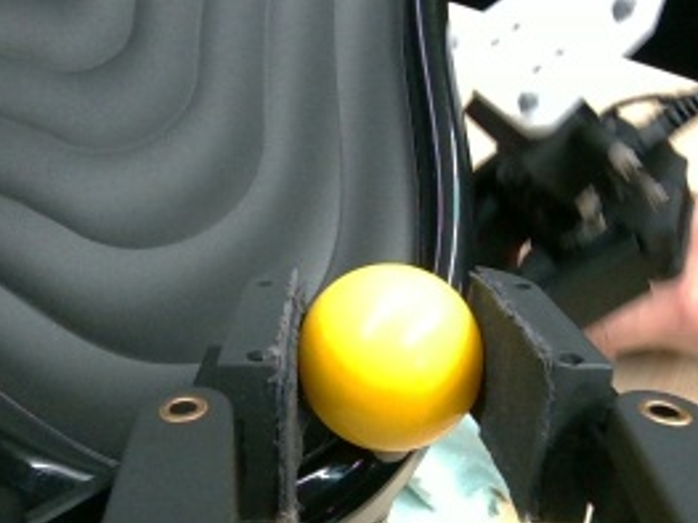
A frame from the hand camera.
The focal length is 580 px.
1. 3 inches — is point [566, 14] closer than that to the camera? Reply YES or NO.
NO
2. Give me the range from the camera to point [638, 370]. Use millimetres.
It's roughly 270 millimetres from the lens.
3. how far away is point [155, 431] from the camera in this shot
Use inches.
Looks like 2.5 inches.
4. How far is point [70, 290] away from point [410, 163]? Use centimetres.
I'd say 9.2 centimetres.
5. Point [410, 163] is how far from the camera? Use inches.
I'd say 6.2 inches.
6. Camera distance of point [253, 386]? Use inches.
About 2.9 inches.
